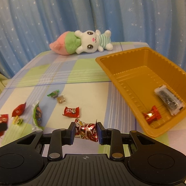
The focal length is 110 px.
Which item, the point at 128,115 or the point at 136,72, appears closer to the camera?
the point at 128,115

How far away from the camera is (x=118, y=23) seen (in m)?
0.605

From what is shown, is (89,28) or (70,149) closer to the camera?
(70,149)

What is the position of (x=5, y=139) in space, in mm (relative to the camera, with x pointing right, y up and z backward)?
(-270, -140, -227)

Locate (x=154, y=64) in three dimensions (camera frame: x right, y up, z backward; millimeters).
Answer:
(212, 102, -319)

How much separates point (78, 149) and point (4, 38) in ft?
4.181

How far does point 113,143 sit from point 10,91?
551mm

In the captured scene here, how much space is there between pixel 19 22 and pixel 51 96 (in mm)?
850

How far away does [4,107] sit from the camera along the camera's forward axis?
0.343m

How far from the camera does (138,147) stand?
6.1 cm

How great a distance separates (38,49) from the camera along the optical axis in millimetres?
804

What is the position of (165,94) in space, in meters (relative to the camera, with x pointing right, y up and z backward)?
(0.184, 0.000, -0.229)

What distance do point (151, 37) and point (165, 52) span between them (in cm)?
16.9

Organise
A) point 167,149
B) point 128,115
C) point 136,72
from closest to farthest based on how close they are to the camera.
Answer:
point 167,149 → point 128,115 → point 136,72

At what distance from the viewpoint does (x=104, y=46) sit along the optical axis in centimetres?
51.0

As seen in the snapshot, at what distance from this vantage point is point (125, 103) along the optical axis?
0.263 meters

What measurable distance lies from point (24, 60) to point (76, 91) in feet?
2.976

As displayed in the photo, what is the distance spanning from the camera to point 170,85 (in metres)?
0.265

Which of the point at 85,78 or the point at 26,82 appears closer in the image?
the point at 85,78

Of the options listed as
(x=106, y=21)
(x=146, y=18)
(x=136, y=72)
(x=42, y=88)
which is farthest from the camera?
(x=106, y=21)

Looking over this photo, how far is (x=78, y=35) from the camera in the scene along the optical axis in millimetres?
488

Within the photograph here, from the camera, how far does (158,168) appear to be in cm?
3.9

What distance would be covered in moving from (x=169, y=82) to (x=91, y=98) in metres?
0.248
